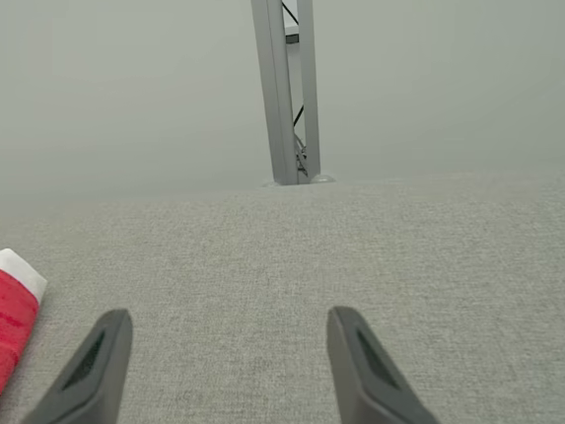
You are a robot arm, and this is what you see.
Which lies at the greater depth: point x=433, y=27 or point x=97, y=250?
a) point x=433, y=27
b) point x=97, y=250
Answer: a)
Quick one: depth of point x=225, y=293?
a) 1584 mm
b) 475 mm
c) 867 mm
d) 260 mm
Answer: d)
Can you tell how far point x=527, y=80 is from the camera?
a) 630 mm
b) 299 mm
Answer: a)
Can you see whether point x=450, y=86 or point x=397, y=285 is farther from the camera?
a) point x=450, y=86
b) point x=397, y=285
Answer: a)
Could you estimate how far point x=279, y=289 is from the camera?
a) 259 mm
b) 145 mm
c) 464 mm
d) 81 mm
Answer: a)
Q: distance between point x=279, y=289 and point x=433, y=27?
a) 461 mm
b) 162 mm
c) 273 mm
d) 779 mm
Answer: a)
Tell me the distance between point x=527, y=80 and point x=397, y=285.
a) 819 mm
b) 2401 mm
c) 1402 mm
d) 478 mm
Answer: d)
